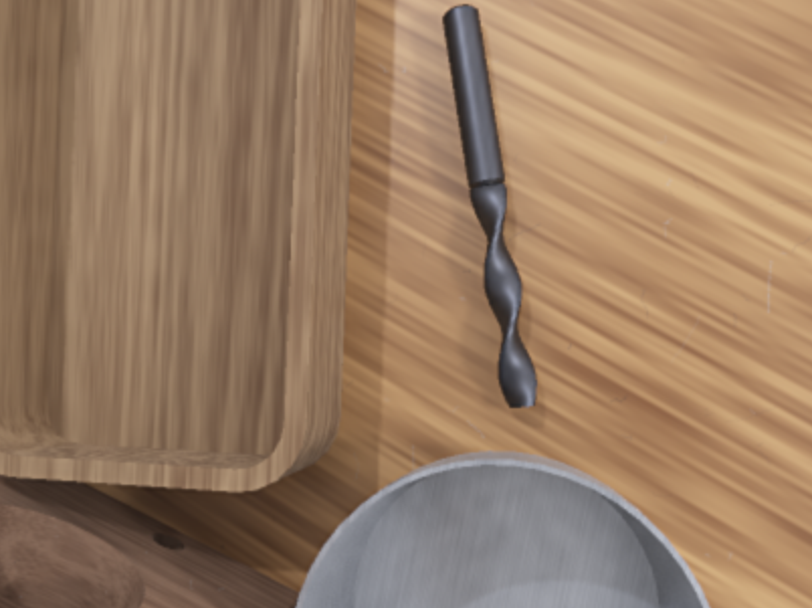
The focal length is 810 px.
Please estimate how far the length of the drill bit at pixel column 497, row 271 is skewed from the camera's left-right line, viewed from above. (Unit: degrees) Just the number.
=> 81
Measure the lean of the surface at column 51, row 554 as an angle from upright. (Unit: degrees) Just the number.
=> 75
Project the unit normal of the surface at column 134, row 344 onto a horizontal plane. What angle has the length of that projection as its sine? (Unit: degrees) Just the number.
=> 0
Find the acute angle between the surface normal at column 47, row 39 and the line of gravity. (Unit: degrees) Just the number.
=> 90
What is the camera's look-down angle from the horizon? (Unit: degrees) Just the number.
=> 81
